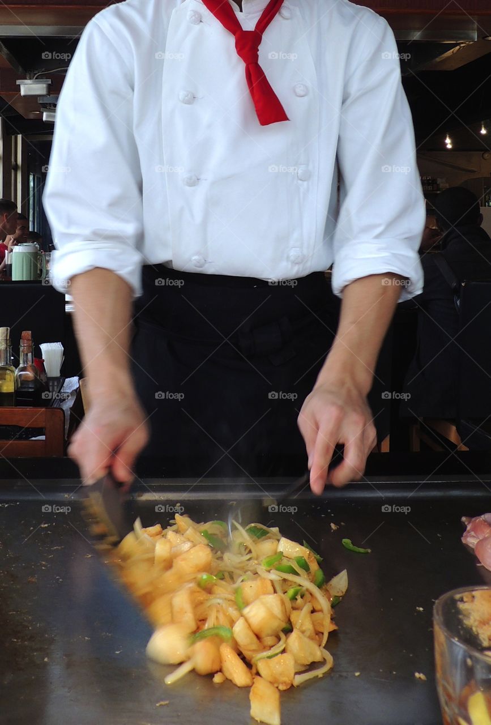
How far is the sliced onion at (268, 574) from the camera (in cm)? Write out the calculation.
Edge pixels: (256, 570), (280, 578)
Actual size ≈ 4.1 cm
Size in the image = √((280 - 256)² + (578 - 570)²) = 25 px
Focal length ≈ 730 px
Depth = focal length × actual size / size in the image = 730 × 4.1 / 25 = 119.7 cm
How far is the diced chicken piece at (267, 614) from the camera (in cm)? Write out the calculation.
Edge pixels: (249, 627), (285, 604)
Actual size ≈ 6.1 cm
Size in the image = √((285 - 249)² + (627 - 604)²) = 43 px
Depth = focal length × actual size / size in the image = 730 × 6.1 / 43 = 103.6 cm
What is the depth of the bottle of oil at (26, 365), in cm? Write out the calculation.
Edge pixels: (28, 331), (28, 406)
Actual size ≈ 30.6 cm
Size in the image = 406 - 331 = 75 px
Depth = focal length × actual size / size in the image = 730 × 30.6 / 75 = 297.8 cm
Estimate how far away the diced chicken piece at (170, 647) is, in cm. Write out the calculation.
Edge pixels: (146, 646), (190, 646)
Actual size ≈ 6.3 cm
Size in the image = 190 - 146 = 44 px
Depth = focal length × actual size / size in the image = 730 × 6.3 / 44 = 104.5 cm
